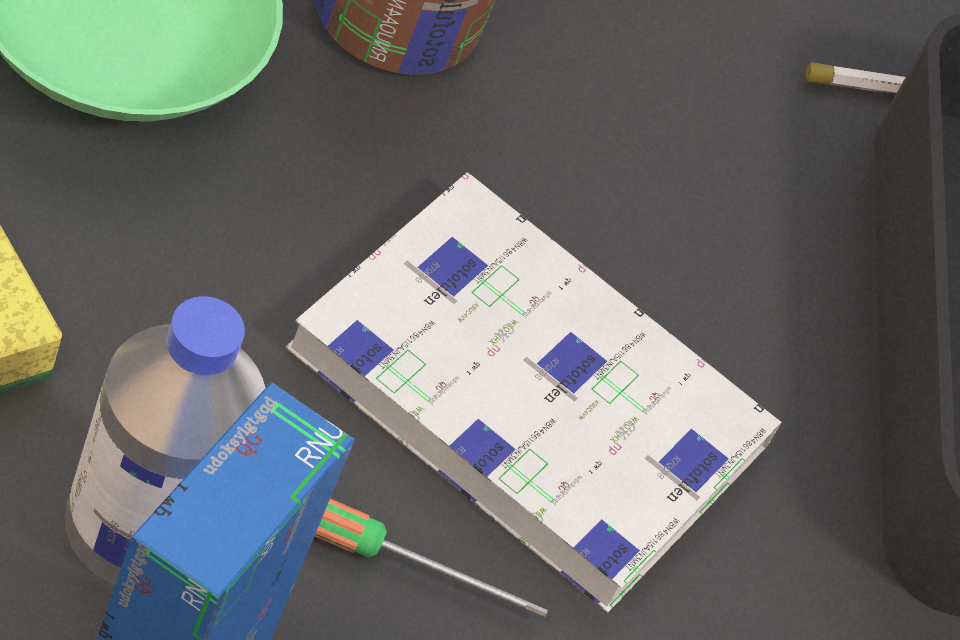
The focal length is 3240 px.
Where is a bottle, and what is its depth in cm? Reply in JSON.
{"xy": [156, 425], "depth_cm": 132.7}
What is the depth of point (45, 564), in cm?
141.0
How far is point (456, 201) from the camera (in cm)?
156.1
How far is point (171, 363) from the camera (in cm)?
132.2
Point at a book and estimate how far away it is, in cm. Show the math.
Location: (534, 388)
Edges: (373, 253), (696, 519)
Apparent size = √((696 - 373)² + (519 - 253)²) = 418 px
Real size ≈ 19.7 cm
Depth = focal length · real size / apparent size = 3240 · 19.7 / 418 = 152.7 cm
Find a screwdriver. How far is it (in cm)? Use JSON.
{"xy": [371, 537], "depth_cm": 144.3}
